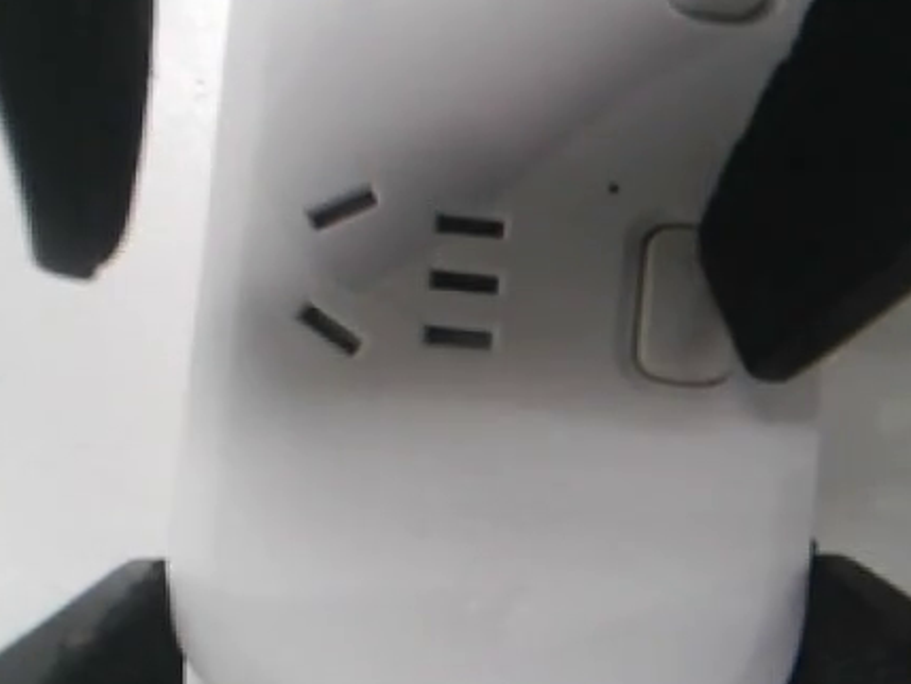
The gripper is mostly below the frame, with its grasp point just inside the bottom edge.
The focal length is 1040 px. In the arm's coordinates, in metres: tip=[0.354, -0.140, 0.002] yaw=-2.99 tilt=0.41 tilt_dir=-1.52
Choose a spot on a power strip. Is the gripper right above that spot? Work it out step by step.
Power strip: at (493, 502)
Going straight down, the gripper lands at: (492, 675)
Offset right in the picture ≈ 0.000 m
Offset up in the picture ≈ 0.020 m
Picture right, in the arm's axes = (cos(yaw), sin(yaw)) = (cos(-2.99), sin(-2.99)) = (-0.989, -0.151)
Picture up, in the arm's axes = (-sin(yaw), cos(yaw)) = (0.151, -0.989)
Move = offset right · picture right + offset up · picture up = 0.000 · (-0.989, -0.151) + 0.020 · (0.151, -0.989) = (0.003, -0.020) m
Goal = tip + move = (0.354, -0.140) + (0.003, -0.020) = (0.357, -0.160) m
Length of the move = √(0.003² + (-0.020)²) = 0.02022 m
Lined up (within 0.02 m)? 0.02022 ≥ 0.02, so no
